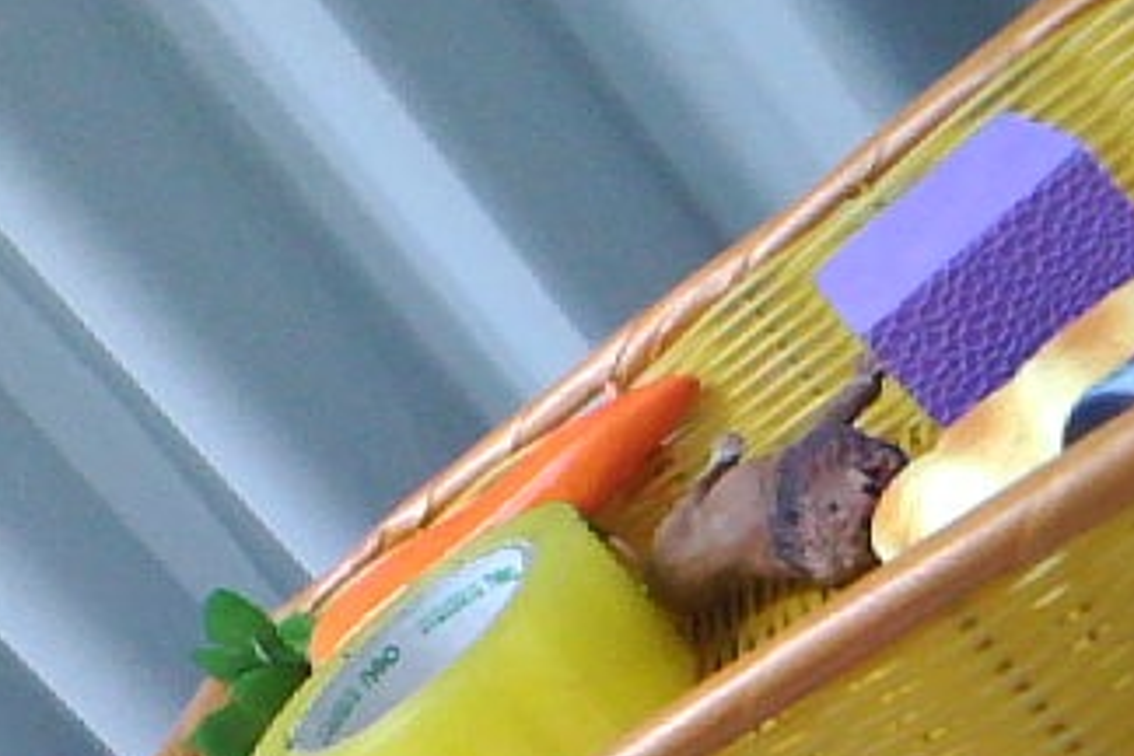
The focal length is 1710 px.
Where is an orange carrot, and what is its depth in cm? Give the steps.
Pixel: (589, 460)
Edges: (313, 643), (697, 387)
Apparent size = √((697 − 313)² + (643 − 387)²) = 462 px
Real size ≈ 14.3 cm
Distance = focal length × real size ÷ apparent size = 1710 × 14.3 ÷ 462 = 52.9 cm
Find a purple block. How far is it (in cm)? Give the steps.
Pixel: (1016, 232)
Edges: (875, 354), (1105, 170)
Apparent size = √((1105 − 875)² + (354 − 170)²) = 295 px
Real size ≈ 5.8 cm
Distance = focal length × real size ÷ apparent size = 1710 × 5.8 ÷ 295 = 33.6 cm
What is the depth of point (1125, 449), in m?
0.20
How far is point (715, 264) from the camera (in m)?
0.49
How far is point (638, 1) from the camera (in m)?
0.65
